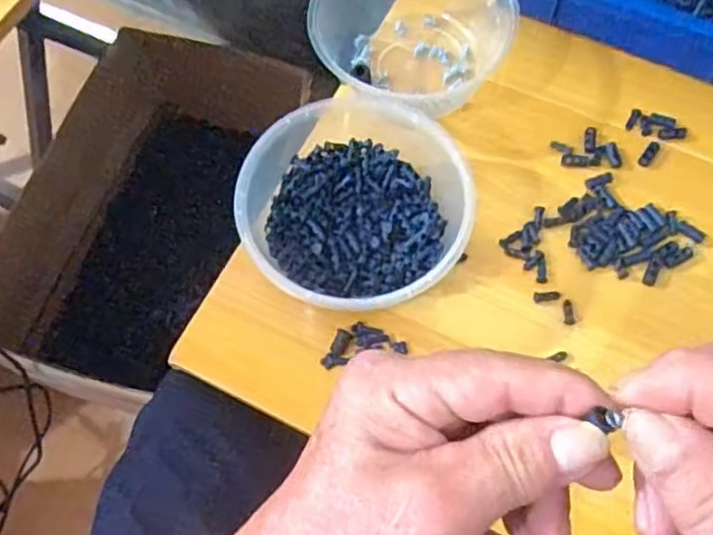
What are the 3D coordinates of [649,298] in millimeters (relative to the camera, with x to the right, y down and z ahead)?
(187, 20, 426)

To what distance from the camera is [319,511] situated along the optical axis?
0.645 feet

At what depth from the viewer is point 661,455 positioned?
18.4cm

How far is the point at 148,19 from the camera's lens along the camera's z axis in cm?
126.1

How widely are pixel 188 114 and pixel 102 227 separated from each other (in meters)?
0.22

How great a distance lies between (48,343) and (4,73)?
45.1cm

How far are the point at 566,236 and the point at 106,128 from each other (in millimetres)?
719

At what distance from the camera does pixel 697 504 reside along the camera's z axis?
0.572ft

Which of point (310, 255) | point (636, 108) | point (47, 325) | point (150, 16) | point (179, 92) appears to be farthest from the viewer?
point (150, 16)

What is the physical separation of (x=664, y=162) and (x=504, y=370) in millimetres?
325

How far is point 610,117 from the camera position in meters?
0.48

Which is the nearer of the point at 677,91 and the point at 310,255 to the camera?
the point at 310,255

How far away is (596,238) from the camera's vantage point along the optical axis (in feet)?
1.45

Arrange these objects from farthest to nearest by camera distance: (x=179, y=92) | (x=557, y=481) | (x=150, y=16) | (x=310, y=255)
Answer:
(x=150, y=16) → (x=179, y=92) → (x=310, y=255) → (x=557, y=481)

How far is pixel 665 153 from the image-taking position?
466 millimetres

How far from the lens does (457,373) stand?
20.4 centimetres

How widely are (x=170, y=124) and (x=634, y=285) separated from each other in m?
0.78

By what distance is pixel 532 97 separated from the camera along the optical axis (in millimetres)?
491

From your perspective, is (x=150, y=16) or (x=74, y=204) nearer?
(x=74, y=204)

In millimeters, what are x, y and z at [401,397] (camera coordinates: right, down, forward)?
(14, 40, 203)

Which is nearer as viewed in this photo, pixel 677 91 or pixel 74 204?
pixel 677 91

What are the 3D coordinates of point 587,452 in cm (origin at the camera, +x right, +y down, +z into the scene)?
(6.9, 5.6, 20.0)

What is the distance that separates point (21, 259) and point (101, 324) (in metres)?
0.16
